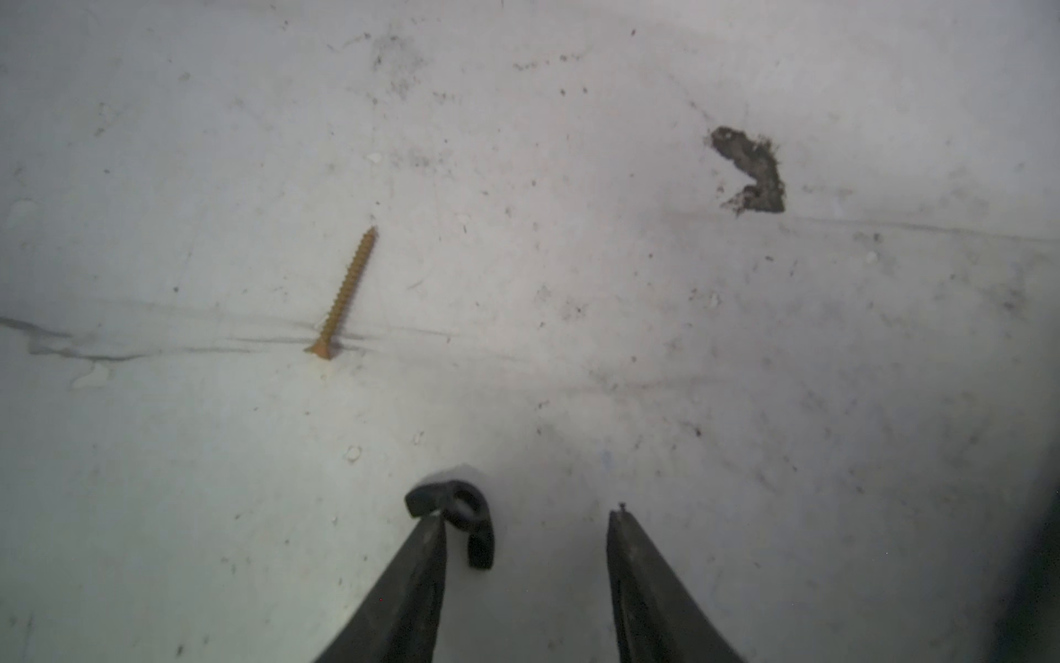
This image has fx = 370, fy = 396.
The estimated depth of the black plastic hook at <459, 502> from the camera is 10.0 centimetres.
